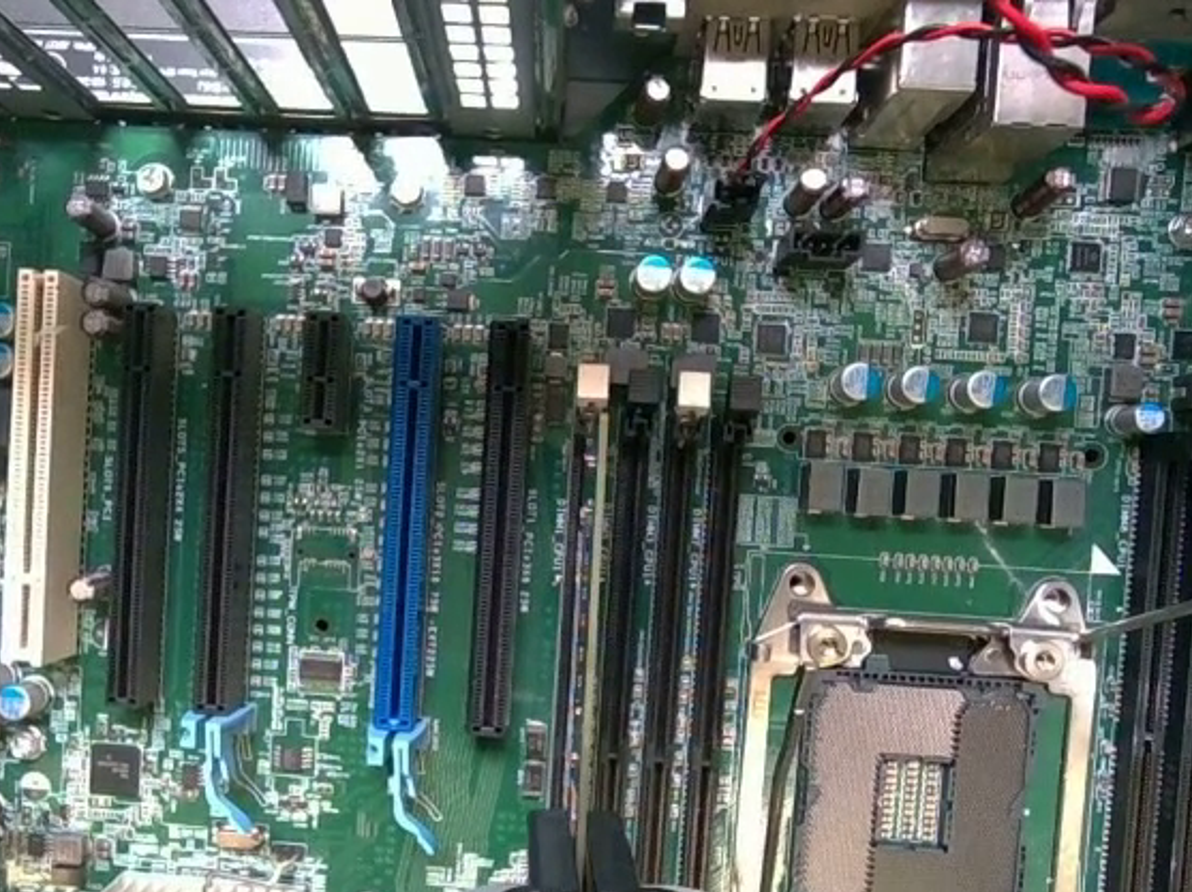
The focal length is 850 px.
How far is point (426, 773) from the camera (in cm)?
19.4
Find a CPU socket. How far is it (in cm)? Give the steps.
Pixel: (908, 790)
Endpoints: (738, 761), (1090, 785)
Span in pixels = √((1090 - 738)² + (785 - 761)²) = 353 px
Physical span ≈ 7.8 cm
Distance from the camera = focal length × physical span / span in pixels = 850 × 7.8 / 353 = 18.8 cm
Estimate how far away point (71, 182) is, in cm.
19.3
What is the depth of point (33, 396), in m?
0.181
